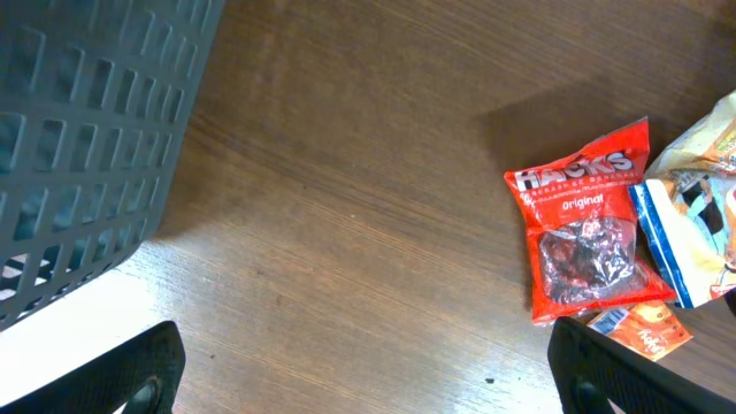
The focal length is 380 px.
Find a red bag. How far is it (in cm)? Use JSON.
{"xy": [591, 276], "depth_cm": 30.7}
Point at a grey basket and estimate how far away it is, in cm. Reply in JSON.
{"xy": [104, 58], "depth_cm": 19.7}
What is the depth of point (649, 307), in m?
0.316
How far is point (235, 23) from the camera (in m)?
0.339
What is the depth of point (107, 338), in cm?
37.2
